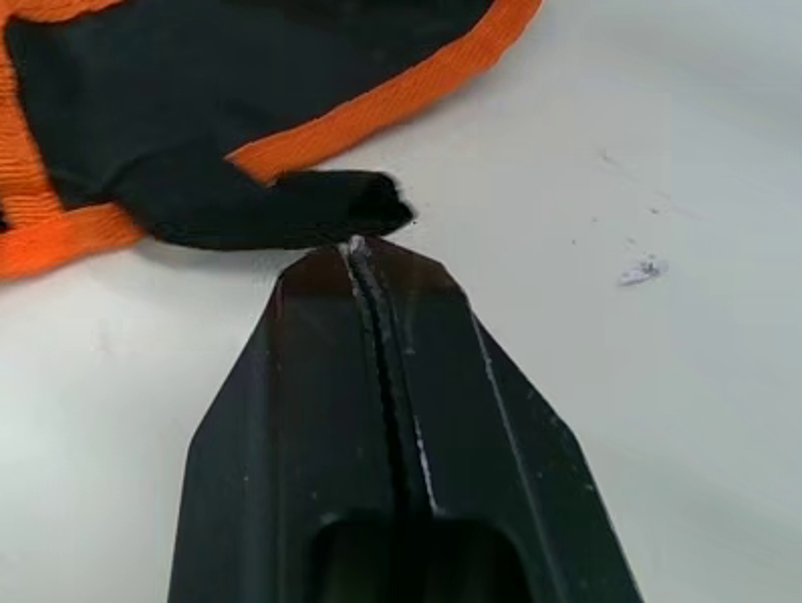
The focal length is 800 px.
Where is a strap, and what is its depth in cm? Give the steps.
Pixel: (279, 202)
Opposite edges: (114, 184), (397, 228)
Apparent span = sqrt((397 - 114)^2 + (228 - 184)^2) = 286 px
Physical span: about 5.2 cm
Depth = focal length * physical span / apparent span = 800 * 5.2 / 286 = 14.5 cm
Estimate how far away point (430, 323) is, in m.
0.073
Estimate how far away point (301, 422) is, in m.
0.063
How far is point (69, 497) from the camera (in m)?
0.115
